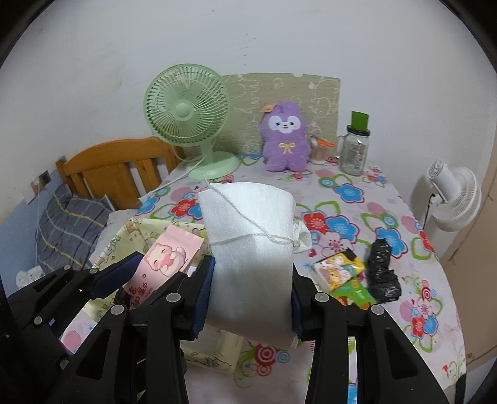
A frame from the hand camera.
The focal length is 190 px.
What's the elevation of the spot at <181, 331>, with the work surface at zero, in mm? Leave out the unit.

177

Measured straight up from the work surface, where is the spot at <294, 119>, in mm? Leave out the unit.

138

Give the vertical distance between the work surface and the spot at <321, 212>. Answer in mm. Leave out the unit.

0

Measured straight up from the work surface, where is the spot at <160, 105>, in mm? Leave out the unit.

230

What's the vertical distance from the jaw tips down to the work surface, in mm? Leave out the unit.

141

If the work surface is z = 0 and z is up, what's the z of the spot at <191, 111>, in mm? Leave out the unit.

201

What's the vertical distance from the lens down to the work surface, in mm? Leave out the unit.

251

